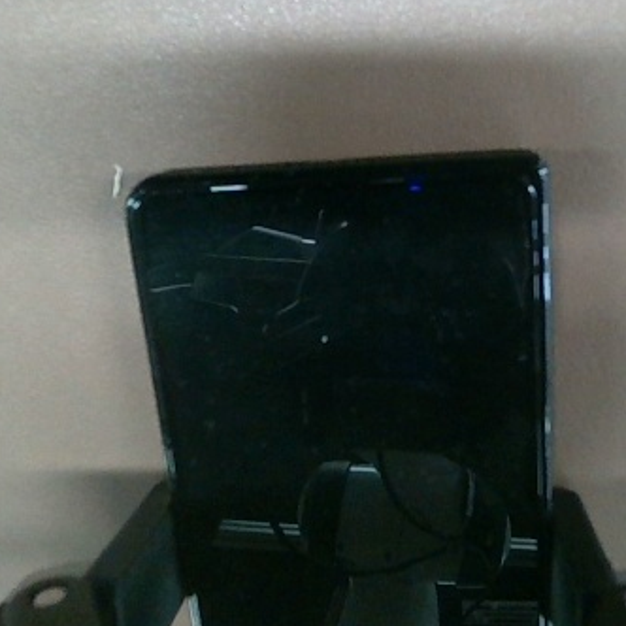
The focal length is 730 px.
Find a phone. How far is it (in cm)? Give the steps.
Pixel: (344, 310)
Edges: (165, 443), (549, 422)
Size in the image = √((549 - 165)² + (443 - 422)²) = 385 px
True size ≈ 6.8 cm
Distance = focal length · true size / size in the image = 730 · 6.8 / 385 = 12.9 cm
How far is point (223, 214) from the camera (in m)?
0.120
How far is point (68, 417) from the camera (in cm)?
14.2
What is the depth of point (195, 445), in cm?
13.0
